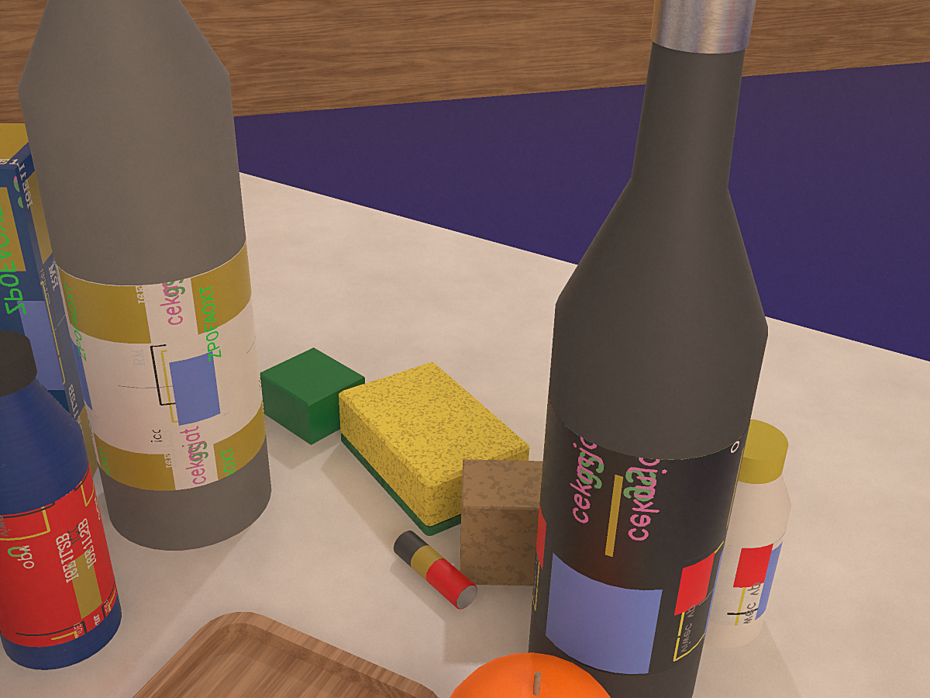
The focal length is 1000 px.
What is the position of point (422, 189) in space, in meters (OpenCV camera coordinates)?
(-0.111, -0.419, 2.627)

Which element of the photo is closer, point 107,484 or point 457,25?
point 107,484

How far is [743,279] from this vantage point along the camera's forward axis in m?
0.34

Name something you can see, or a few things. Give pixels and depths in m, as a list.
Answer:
- sponge (423,440): 0.544 m
- bottle (652,381): 0.331 m

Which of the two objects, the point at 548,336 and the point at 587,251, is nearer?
the point at 587,251

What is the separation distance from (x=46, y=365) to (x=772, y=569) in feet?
1.22

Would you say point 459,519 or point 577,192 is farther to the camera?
point 577,192

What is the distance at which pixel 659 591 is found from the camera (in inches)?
14.98

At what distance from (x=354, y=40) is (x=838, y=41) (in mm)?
1797

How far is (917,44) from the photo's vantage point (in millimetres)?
3751

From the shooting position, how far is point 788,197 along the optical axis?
2.64m

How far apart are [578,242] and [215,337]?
77.14 inches

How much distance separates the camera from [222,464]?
50.2cm

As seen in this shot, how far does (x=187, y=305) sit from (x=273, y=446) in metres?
0.17

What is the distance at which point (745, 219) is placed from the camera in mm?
2505

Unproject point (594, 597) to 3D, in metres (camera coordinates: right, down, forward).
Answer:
(0.050, 0.097, 0.388)

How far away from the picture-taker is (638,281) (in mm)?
328

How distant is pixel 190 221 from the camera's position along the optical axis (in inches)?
17.04
